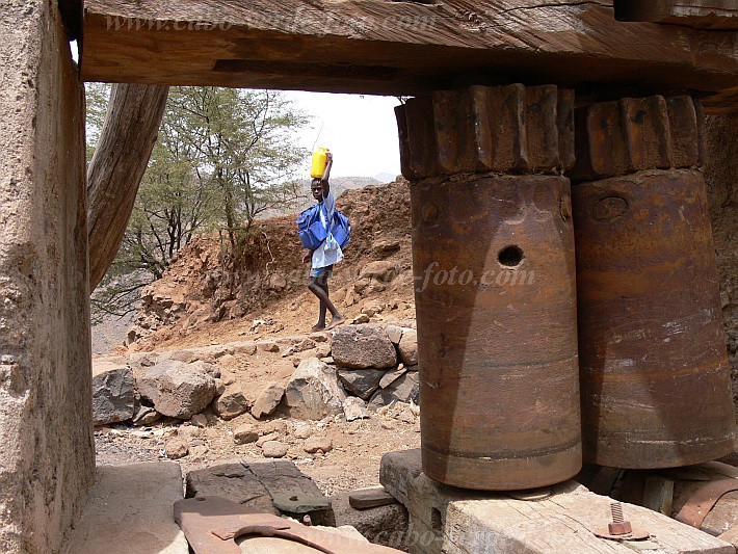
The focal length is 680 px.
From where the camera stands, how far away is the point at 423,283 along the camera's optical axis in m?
2.64

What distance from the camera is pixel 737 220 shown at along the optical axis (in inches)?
139

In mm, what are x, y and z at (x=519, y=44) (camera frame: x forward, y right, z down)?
(2281, 503, -780)

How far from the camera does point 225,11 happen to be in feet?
6.57

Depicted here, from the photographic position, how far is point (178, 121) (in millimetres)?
13641

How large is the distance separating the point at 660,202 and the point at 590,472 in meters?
1.28

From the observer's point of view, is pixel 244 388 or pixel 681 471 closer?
pixel 681 471

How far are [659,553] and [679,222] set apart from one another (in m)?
1.28

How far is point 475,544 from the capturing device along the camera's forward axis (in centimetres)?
241

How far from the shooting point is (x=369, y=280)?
10867mm

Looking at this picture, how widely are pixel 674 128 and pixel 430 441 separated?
5.18ft

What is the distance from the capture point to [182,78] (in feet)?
8.18

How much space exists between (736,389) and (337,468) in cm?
290

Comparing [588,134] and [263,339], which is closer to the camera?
[588,134]

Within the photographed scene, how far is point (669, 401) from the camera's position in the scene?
2.69 meters

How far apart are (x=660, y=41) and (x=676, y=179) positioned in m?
0.54

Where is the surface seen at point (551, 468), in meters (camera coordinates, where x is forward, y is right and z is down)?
(2.53, 0.68, 0.71)

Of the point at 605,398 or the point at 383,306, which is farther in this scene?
the point at 383,306

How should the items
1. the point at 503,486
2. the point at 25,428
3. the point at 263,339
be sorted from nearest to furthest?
the point at 25,428 < the point at 503,486 < the point at 263,339

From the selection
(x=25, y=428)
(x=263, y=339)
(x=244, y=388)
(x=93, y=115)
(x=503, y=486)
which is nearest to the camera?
(x=25, y=428)

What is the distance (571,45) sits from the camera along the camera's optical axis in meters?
2.32

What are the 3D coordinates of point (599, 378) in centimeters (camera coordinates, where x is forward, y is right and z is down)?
(278, 94, 42)

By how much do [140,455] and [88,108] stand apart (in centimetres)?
1033
